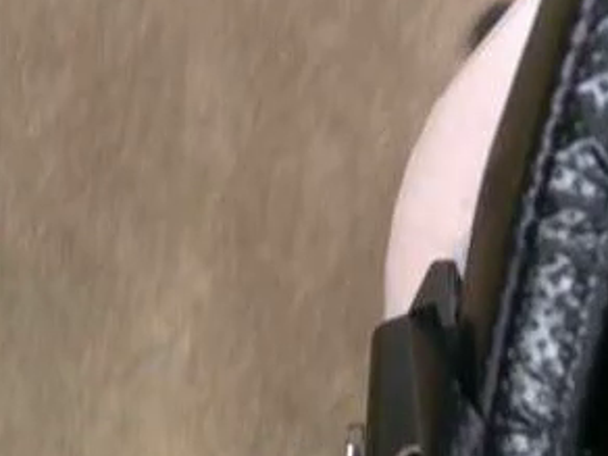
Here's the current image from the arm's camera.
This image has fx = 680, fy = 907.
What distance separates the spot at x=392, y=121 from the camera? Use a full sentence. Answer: Along the camera's viewing axis, the spot at x=392, y=121 is 44.2 centimetres out.
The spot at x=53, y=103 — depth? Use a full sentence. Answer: Along the camera's viewing axis, the spot at x=53, y=103 is 36.1 centimetres out.
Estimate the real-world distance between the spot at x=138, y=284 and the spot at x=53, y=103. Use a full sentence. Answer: A straight line from the spot at x=138, y=284 to the spot at x=53, y=103 would be 7.8 centimetres long.
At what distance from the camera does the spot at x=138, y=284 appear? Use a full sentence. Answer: The camera sees the spot at x=138, y=284 at a depth of 37.1 centimetres.
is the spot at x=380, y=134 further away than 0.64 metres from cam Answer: No
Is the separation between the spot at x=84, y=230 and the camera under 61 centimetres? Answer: Yes
